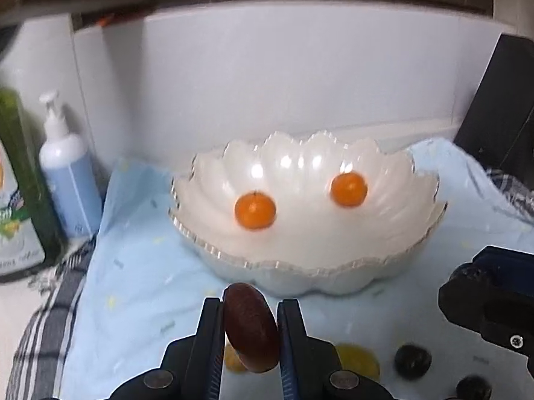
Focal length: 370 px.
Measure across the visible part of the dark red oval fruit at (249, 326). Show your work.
Actual size ≈ 3.1 cm
Edge pixels: (233, 284), (267, 370)
Apparent size = √((267 - 233)² + (370 - 284)²) = 92 px
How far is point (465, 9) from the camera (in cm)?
55.3
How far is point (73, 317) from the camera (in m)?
0.315
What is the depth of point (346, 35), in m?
0.461
